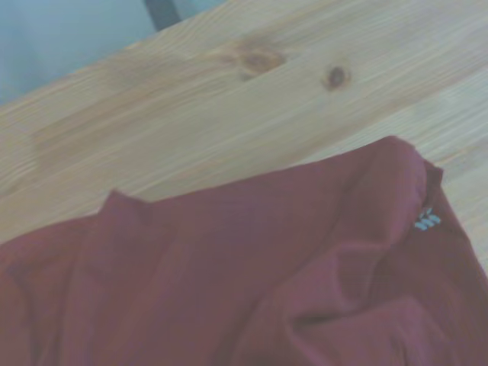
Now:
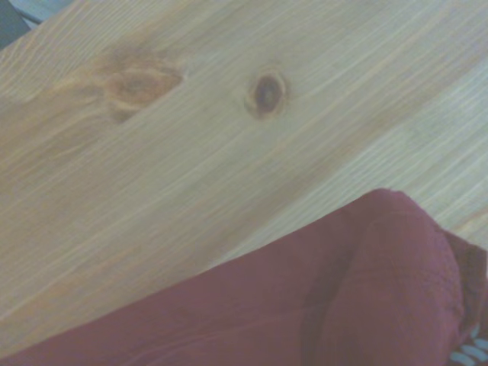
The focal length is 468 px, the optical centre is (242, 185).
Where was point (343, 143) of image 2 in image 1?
[376, 111]
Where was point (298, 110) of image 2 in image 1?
[353, 89]
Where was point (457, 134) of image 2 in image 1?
[442, 115]
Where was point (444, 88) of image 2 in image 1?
[441, 90]
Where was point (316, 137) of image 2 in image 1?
[361, 105]
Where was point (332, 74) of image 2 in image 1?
[377, 71]
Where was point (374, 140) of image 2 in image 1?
[394, 112]
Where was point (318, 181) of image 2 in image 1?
[358, 129]
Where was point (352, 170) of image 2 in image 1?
[378, 126]
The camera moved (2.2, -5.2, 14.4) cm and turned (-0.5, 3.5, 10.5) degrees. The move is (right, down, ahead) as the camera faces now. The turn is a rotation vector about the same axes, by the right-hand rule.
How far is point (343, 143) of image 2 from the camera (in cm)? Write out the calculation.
Match in image 1: (376, 111)
Lens distortion: small
With the camera's turn undone = (376, 111) rotated by (0.5, -3.5, -10.5) degrees = (330, 88)
Disparity in y = 88 - 143 = -55 px
Pixels from centre = 88 - 185 = -97 px
Depth = (focal length * move down - pixels from centre * move ahead) / disparity = (468 * (-5.2) - (-97) * 14.4) / (-55) = (-2433.6 - (-1396.8)) / (-55) = -1036.8 / (-55) = 18.9 cm
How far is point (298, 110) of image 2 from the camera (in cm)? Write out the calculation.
Match in image 1: (353, 89)
Lens distortion: small
With the camera's turn undone = (353, 89) rotated by (0.5, -3.5, -10.5) degrees = (304, 70)
Disparity in y = 70 - 110 = -40 px
Pixels from centre = 70 - 185 = -115 px
Depth = (focal length * move down - pixels from centre * move ahead) / disparity = (468 * (-5.2) - (-115) * 14.4) / (-40) = (-2433.6 - (-1656)) / (-40) = -777.6 / (-40) = 19.4 cm
